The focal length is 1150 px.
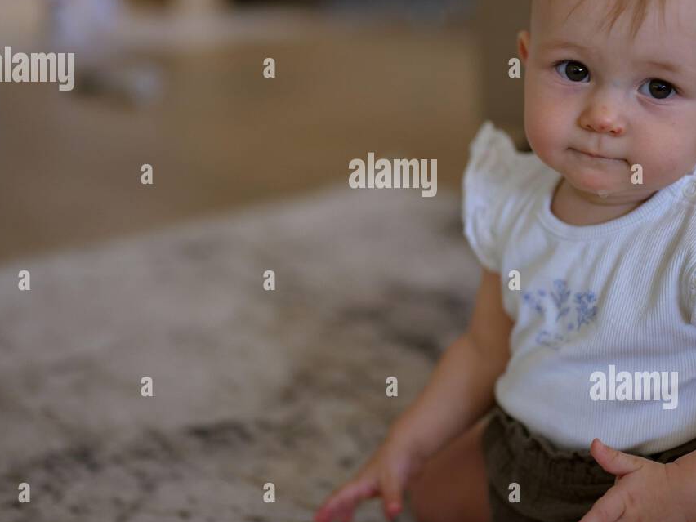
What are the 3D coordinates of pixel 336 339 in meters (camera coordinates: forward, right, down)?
(1.28, -0.01, 0.09)

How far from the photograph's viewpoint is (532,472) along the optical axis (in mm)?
795

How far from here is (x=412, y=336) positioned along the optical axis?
1.26m

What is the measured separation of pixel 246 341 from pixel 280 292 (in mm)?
151

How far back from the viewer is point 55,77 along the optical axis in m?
2.72

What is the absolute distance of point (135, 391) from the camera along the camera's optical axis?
3.80 ft

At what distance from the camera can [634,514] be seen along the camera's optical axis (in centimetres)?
69

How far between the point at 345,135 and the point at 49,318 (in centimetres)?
98

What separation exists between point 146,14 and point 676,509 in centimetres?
314

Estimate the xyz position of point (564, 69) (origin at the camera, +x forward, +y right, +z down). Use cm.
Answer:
(71, 14, -12)

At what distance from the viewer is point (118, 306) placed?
1376mm

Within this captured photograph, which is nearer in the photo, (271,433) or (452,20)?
(271,433)

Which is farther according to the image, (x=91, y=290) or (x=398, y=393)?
(x=91, y=290)

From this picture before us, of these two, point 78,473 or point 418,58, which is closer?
point 78,473

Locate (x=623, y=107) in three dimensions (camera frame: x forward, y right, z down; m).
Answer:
(0.69, 0.17, -0.09)

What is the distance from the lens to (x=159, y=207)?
1.78 meters

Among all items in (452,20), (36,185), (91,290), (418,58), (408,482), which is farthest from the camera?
(452,20)

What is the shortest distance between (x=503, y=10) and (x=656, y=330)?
2.79 feet

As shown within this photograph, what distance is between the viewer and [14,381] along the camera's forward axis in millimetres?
1185

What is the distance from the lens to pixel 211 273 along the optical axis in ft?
4.85

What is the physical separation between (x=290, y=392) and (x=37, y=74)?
183 centimetres

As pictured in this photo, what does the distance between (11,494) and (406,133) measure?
135cm

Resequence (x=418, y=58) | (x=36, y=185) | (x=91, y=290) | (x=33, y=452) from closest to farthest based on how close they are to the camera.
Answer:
(x=33, y=452), (x=91, y=290), (x=36, y=185), (x=418, y=58)
